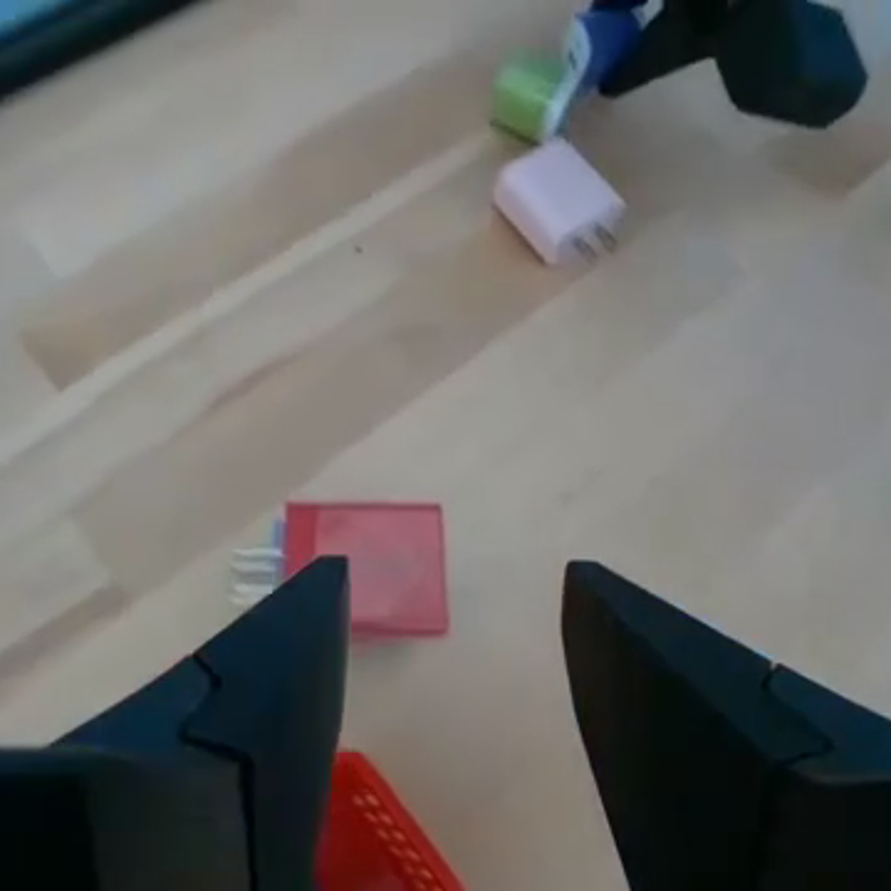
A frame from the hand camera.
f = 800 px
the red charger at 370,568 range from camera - 27 cm
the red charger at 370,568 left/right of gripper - Left
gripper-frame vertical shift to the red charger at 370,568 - 7 cm down
